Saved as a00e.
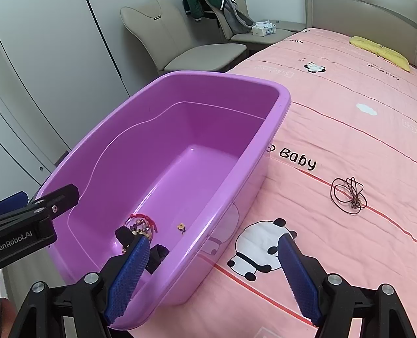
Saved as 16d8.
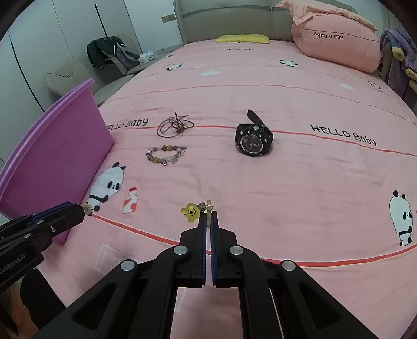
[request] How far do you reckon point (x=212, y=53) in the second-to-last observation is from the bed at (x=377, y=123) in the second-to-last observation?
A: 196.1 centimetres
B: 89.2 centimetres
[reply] B
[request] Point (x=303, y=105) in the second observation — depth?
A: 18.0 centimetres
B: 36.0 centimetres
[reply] B
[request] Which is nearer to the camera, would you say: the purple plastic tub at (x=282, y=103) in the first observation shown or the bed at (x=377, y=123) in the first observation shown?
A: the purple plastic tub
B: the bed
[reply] A
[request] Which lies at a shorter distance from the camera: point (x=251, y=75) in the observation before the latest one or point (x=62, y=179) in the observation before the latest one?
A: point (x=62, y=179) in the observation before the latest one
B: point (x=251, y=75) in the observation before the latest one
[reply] A
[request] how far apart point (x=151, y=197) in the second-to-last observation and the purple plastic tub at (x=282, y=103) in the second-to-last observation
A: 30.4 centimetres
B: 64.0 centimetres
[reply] A
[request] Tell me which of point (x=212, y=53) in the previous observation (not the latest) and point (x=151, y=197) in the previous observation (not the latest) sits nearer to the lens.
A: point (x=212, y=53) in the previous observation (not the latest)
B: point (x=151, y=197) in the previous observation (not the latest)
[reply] B
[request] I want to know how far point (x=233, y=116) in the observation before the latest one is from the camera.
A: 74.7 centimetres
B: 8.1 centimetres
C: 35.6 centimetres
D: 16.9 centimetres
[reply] C
